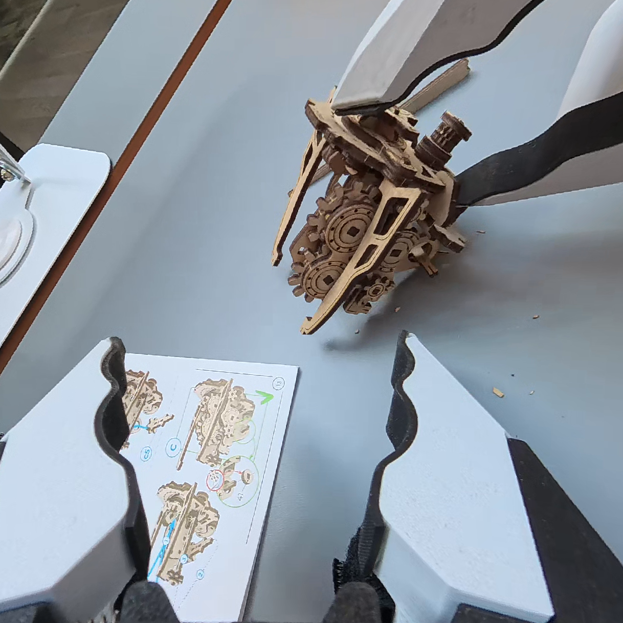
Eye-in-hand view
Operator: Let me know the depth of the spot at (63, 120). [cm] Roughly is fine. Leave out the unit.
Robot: 42
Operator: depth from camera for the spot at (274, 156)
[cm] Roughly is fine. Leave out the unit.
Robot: 27
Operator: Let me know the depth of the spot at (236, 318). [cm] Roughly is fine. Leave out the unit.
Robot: 22
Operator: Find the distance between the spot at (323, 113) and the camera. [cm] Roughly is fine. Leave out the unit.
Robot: 15
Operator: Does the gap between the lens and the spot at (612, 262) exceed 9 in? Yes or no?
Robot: no
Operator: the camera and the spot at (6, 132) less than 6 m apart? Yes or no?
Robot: yes
